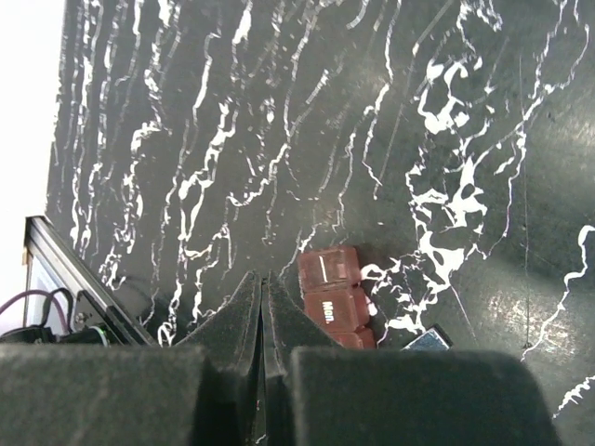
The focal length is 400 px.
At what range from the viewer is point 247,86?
1.121 feet

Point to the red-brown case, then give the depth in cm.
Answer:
[334, 297], 27.3 cm

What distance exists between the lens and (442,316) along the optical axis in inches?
9.96

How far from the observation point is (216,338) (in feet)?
0.267

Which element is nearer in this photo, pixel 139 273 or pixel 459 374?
pixel 459 374

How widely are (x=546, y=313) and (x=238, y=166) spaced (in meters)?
0.246

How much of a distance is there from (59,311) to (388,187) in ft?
1.771

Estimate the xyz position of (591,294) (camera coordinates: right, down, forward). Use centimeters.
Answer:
(14.4, 3.5, 20.8)

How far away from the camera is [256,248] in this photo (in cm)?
34.7

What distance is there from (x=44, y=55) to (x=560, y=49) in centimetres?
66.0

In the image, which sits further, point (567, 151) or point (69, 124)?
point (69, 124)

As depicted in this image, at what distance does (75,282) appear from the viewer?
22.81 inches

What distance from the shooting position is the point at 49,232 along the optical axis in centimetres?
63.9

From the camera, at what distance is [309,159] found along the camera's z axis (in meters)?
0.307

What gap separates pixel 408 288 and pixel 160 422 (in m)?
0.251

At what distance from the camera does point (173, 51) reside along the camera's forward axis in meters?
0.402

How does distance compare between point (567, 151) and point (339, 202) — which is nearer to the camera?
point (567, 151)

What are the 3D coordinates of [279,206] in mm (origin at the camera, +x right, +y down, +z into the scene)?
(-15, -13, 328)
